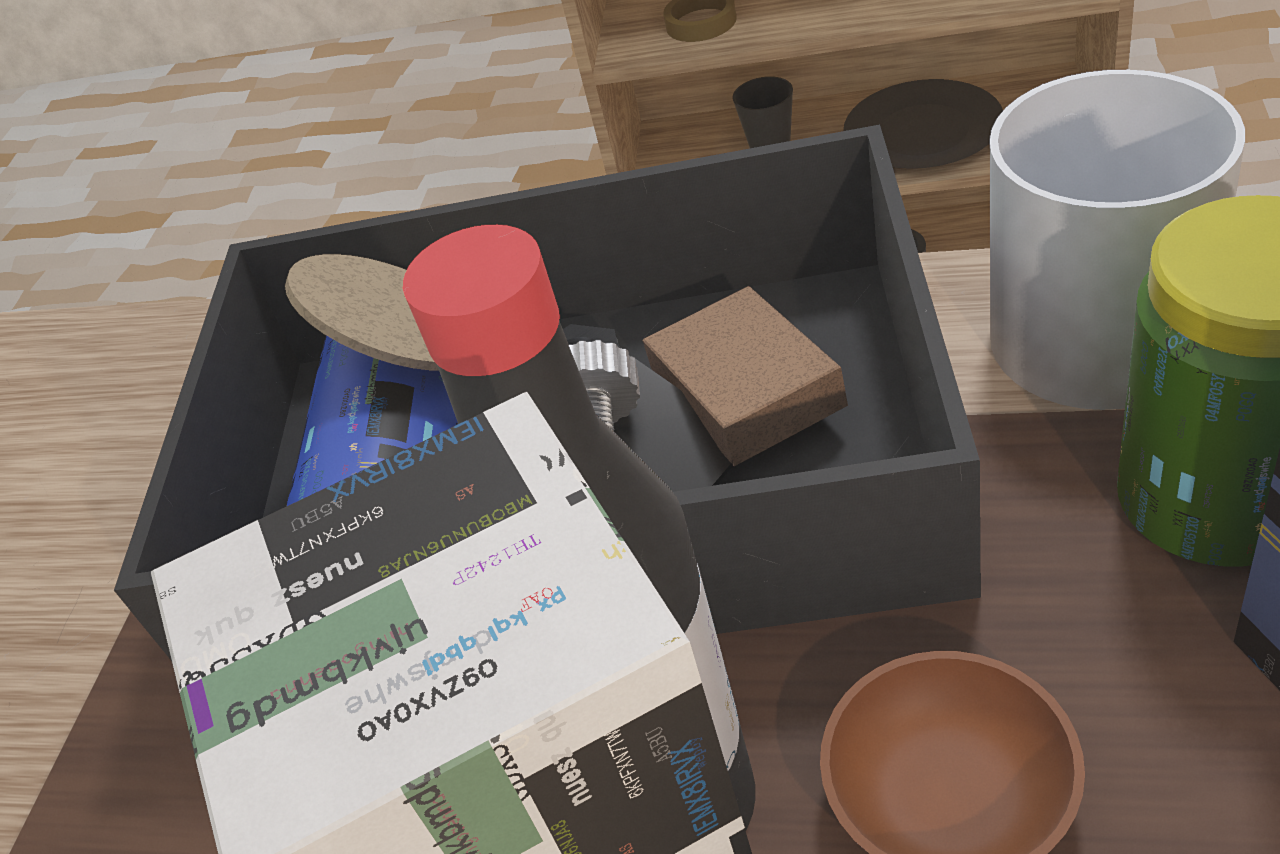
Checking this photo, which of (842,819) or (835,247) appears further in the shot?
(835,247)

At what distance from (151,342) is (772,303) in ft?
1.101

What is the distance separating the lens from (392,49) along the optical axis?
2.923m

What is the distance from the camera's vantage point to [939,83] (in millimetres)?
1894

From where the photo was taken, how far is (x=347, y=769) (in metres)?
0.184

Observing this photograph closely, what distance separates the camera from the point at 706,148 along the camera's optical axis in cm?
192.4

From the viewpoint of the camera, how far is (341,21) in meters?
2.989

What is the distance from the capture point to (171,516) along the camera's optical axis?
476 millimetres

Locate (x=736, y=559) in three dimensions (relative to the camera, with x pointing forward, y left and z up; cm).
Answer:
(43.7, -3.4, -4.6)

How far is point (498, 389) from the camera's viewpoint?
10.63 inches

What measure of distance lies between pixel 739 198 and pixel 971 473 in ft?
0.669

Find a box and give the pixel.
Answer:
[747,373]

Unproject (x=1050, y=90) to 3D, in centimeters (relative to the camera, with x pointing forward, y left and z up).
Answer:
(49.9, -16.3, 13.4)

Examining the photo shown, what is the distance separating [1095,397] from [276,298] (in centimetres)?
37.1

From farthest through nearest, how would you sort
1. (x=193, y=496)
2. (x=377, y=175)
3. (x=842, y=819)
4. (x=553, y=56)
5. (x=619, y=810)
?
(x=553, y=56) > (x=377, y=175) > (x=193, y=496) > (x=842, y=819) > (x=619, y=810)

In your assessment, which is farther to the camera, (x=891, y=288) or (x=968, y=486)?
(x=891, y=288)

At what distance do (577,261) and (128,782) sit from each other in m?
0.290

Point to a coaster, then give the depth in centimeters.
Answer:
[359,307], 50.5 centimeters

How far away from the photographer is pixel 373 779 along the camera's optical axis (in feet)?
0.597
